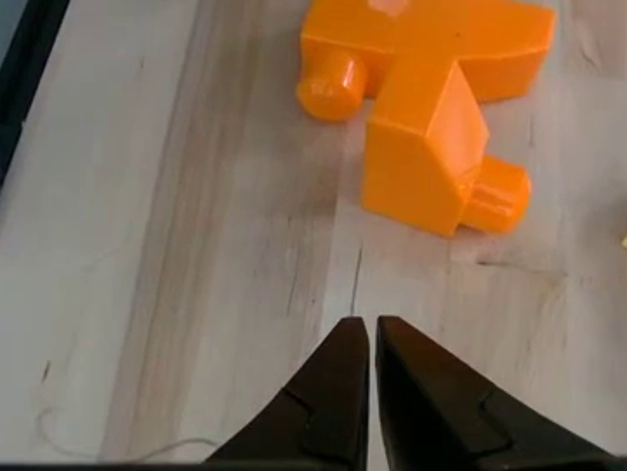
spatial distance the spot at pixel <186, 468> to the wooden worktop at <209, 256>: 19.0 cm
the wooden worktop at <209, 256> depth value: 22.2 cm
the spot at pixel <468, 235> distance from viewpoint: 21.9 cm
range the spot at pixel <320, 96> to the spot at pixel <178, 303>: 9.7 cm
